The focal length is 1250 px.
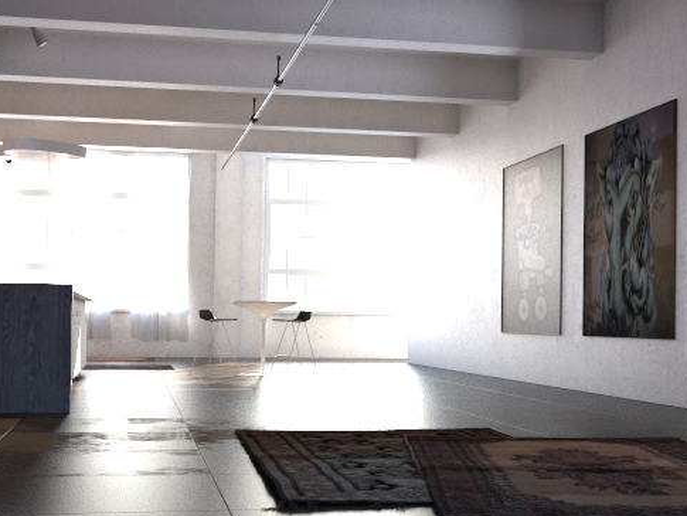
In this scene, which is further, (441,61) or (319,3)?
(441,61)

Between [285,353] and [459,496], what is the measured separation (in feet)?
62.3

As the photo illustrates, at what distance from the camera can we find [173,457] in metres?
6.47

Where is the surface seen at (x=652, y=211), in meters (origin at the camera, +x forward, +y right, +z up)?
(11.38, 2.83, 0.42)

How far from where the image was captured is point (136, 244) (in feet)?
75.8

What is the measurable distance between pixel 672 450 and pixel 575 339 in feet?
21.7

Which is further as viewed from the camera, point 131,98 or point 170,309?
point 170,309

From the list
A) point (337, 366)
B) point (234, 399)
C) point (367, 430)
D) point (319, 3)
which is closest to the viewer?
point (367, 430)

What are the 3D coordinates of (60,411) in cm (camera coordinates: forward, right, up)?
(943, -211, -115)

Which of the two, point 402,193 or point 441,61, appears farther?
point 402,193

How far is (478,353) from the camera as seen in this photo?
1710 centimetres

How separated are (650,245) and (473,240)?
6159 mm

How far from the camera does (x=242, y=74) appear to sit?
15.1m

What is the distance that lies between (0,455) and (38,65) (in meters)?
8.97

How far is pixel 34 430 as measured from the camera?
7955 millimetres

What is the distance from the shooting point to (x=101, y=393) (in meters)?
11.9

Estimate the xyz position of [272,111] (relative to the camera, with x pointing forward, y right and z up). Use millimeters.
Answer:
(18008, -1003, 2082)

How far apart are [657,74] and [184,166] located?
1343 centimetres

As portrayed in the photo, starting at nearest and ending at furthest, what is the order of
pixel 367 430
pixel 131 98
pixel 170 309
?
pixel 367 430 → pixel 131 98 → pixel 170 309

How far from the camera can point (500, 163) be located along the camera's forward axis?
53.3 ft

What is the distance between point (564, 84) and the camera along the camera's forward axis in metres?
13.9

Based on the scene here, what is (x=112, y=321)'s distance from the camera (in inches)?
906

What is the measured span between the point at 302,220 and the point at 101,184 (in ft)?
12.4
